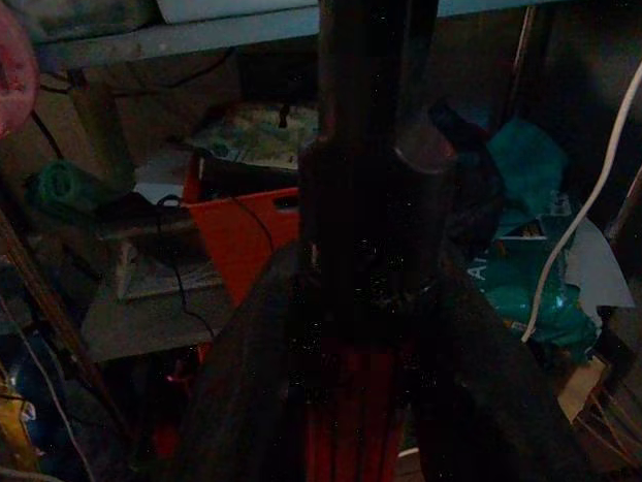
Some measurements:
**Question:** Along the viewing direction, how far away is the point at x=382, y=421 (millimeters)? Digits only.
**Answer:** 81

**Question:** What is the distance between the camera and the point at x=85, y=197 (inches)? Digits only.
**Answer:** 20.2

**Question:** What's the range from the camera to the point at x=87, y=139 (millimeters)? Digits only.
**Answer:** 668

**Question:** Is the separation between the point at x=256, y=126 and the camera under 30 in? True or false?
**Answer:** true

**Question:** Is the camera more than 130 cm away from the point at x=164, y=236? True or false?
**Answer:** false

